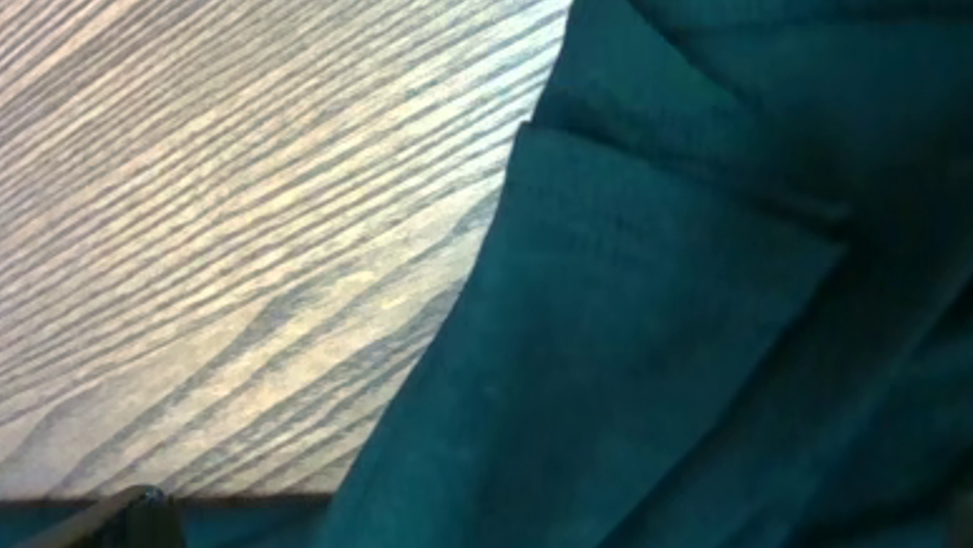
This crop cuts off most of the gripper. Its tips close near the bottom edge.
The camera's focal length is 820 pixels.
Query: Find the left/right offset of the garment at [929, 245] relative to the tips of the gripper. No need to be exact.
Result: Right 7 cm.
Query: Along the approach axis only, how far from the fingertips to the garment? No need to be exact.
Result: Roughly 8 cm.
